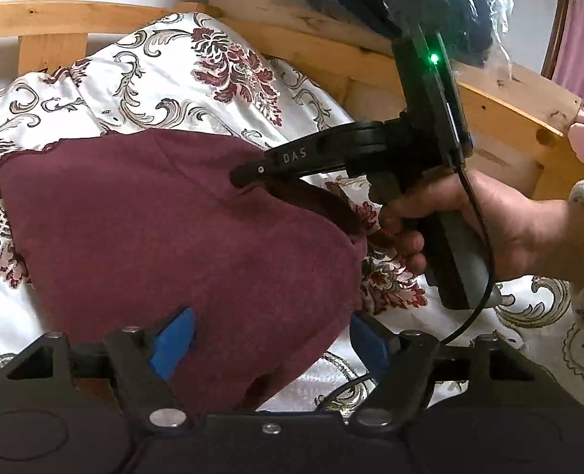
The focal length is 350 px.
From where the picture was taken, pixel (300, 87) is about 517 mm away.
Pixel (258, 111) has a depth from the camera of 418 mm.
In this image, the depth of pixel (507, 207) is roughly 193 mm.
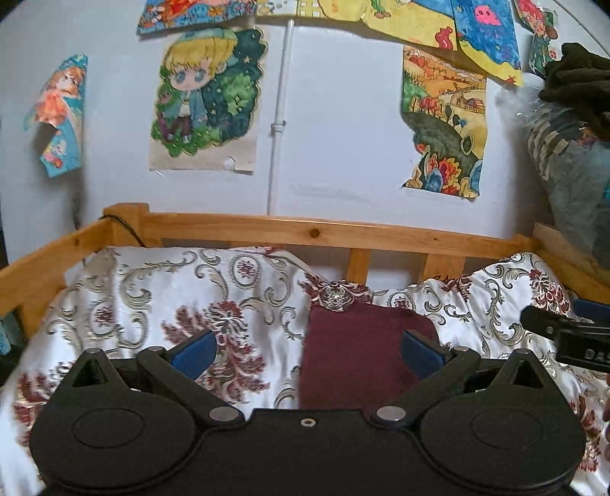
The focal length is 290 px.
From where the picture was taken, pixel (246, 150) is about 589 mm away.
Pixel (155, 481) has a depth from the camera of 35 mm.
In this image, the depth of pixel (109, 338) is roughly 299 mm.
